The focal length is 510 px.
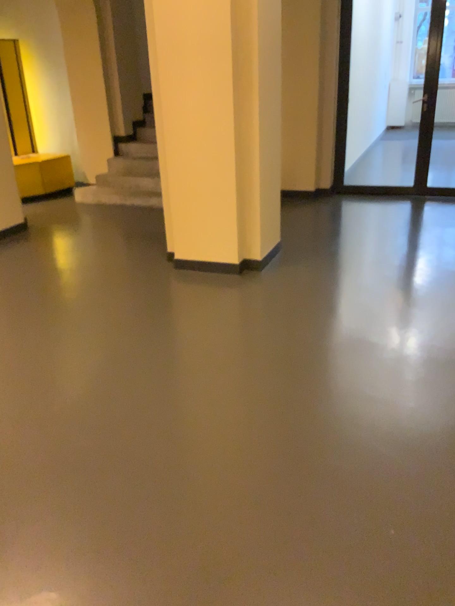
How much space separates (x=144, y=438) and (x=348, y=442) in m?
0.84

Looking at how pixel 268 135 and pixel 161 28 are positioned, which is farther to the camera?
pixel 268 135

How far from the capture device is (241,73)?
343cm

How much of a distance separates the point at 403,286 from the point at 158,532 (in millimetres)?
2458

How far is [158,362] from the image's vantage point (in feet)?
8.96

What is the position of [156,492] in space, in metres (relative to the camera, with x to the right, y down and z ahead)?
(-0.25, 0.71, 1.85)

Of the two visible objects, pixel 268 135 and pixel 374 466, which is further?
pixel 268 135

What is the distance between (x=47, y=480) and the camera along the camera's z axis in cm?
192

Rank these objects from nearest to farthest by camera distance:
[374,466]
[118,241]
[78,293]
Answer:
1. [374,466]
2. [78,293]
3. [118,241]

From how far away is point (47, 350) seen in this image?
2881 mm

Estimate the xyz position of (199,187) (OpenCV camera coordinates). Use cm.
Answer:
(-20, -79, 370)

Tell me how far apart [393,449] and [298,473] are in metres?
0.41

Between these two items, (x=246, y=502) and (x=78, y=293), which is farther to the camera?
(x=78, y=293)

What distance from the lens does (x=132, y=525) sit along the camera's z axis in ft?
5.62

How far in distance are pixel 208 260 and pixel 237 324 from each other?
0.97m

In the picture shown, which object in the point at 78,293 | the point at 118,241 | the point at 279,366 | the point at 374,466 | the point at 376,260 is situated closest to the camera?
the point at 374,466

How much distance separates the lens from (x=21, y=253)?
465 centimetres

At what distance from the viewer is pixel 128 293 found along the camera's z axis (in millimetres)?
3617

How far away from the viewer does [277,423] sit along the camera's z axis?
219 centimetres

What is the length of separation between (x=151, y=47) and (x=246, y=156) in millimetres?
955

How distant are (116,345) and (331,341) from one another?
1216 millimetres

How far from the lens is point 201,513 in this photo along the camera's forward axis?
1.75 metres

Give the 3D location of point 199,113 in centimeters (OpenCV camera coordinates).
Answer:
(-19, -125, 350)
